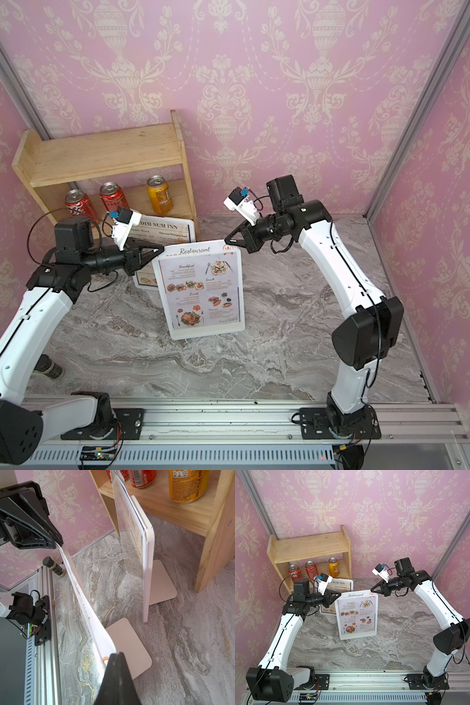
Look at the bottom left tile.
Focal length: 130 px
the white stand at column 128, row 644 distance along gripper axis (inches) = 8.3
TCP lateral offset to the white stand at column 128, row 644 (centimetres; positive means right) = 3.6
